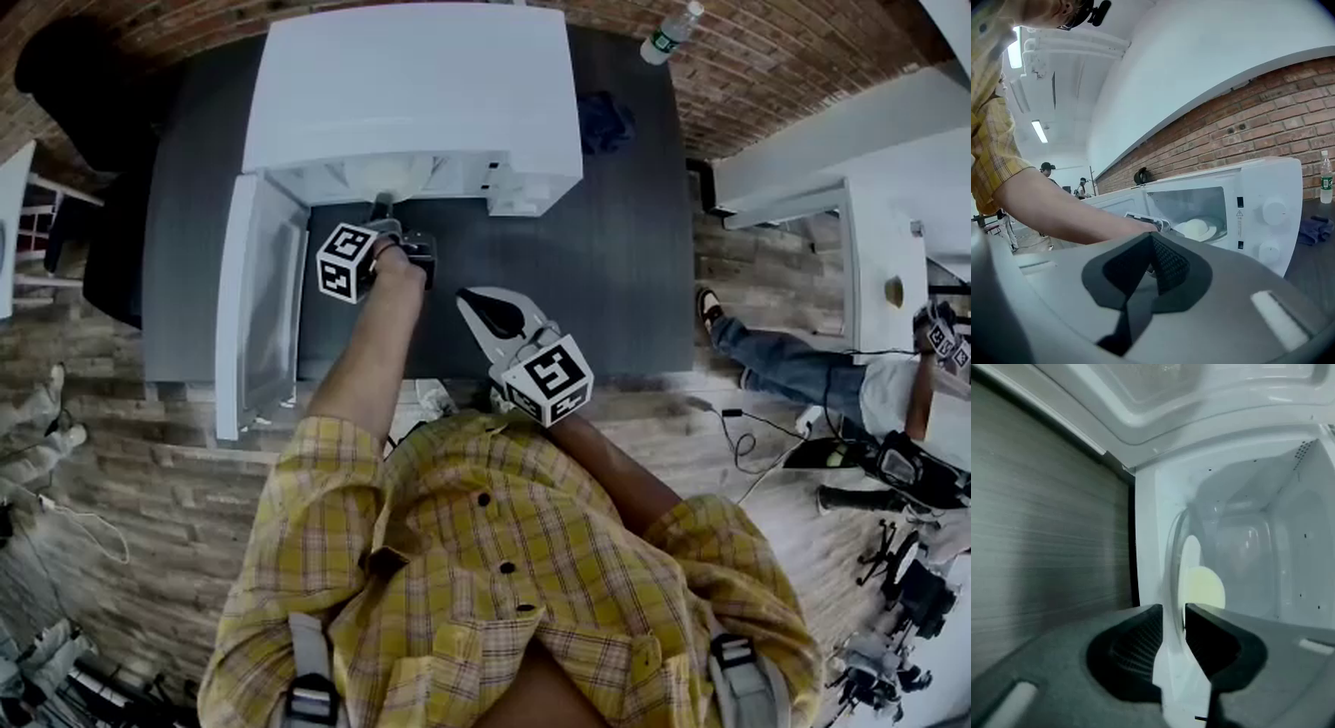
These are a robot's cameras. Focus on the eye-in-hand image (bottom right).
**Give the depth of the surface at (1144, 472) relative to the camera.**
14 centimetres

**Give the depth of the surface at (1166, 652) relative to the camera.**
12 centimetres

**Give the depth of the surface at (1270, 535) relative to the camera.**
26 centimetres

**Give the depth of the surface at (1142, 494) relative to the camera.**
14 centimetres

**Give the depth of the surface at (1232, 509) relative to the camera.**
29 centimetres

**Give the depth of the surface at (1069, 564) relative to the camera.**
10 centimetres

